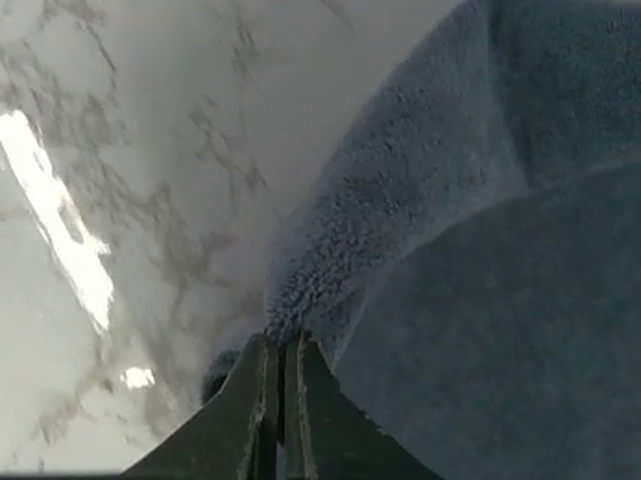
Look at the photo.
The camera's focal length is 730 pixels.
**What's the depth to the point at (586, 226)? (Unit: m)**
0.279

**What's the depth to the point at (278, 168)? (Unit: m)**
0.289

**What's the depth to the point at (39, 91)? (Unit: m)**
0.258

**What's the depth to the point at (226, 181)? (Unit: m)**
0.286

**What's the depth to the point at (449, 281)? (Unit: m)**
0.268

**What's the depth to the point at (632, 30)? (Unit: m)**
0.188

**How far back from the lens is the point at (28, 47)? (Unit: m)**
0.252

